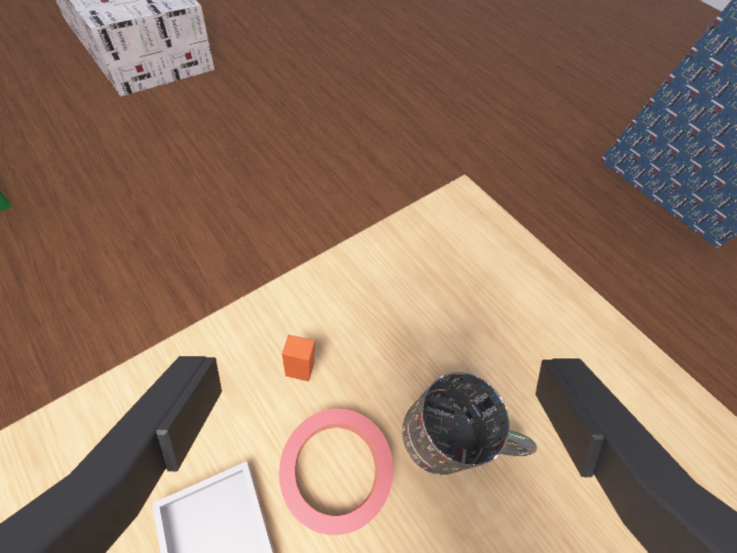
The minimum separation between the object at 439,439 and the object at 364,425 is 20 mm.
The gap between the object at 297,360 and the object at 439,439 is 106 mm.
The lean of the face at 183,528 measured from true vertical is 90°.
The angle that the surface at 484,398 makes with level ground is 90°.
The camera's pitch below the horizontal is 58°.
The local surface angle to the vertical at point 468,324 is 90°.
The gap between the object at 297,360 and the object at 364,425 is 38 mm.
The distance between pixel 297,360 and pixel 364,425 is 92 mm.
